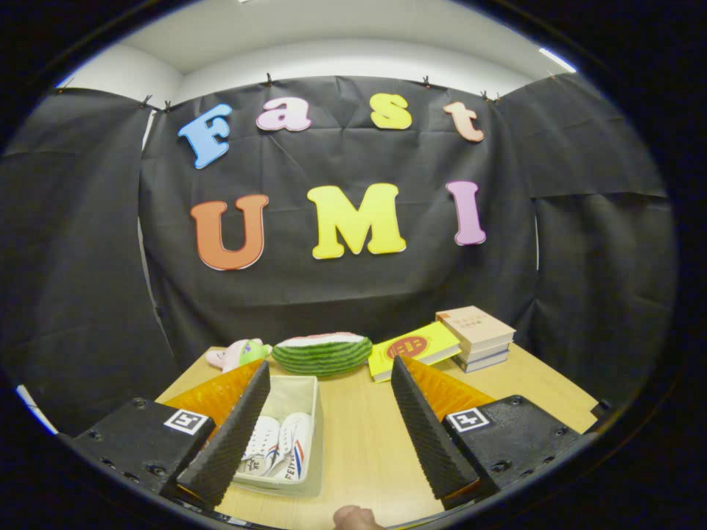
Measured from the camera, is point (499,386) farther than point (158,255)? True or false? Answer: False.
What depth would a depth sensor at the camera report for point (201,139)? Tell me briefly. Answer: Roughly 78.5 cm.
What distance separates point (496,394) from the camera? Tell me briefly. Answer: Close to 46.0 cm.
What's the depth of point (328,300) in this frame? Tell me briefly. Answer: Roughly 88.9 cm from the viewpoint.
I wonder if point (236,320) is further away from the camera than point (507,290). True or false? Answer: False.
